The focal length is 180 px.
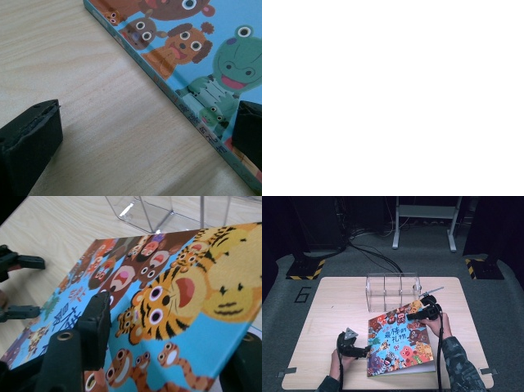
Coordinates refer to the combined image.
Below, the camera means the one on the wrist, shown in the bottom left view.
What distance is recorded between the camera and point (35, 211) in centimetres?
40.9

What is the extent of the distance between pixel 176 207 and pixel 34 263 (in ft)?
0.82

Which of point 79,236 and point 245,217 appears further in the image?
point 79,236

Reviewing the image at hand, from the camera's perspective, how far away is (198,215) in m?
0.25

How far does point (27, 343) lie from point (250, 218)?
0.33 metres

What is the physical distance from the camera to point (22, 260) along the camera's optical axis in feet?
0.97

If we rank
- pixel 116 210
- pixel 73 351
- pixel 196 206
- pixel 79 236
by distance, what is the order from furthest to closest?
1. pixel 79 236
2. pixel 116 210
3. pixel 196 206
4. pixel 73 351

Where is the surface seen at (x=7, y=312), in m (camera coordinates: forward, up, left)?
(0.243, -0.026, 0.171)

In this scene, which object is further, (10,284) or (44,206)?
(44,206)

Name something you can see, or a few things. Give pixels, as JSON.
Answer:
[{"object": "cover", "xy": [201, 277]}]

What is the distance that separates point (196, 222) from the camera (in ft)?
0.80

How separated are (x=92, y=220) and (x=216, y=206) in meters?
0.22

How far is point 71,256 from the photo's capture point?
0.31 metres

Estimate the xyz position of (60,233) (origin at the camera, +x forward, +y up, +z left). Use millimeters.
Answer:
(344, 119, 137)

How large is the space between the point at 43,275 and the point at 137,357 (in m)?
0.30

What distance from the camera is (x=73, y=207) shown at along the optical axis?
359 mm

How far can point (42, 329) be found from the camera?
22.7cm

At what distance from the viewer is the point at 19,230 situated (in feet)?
1.34
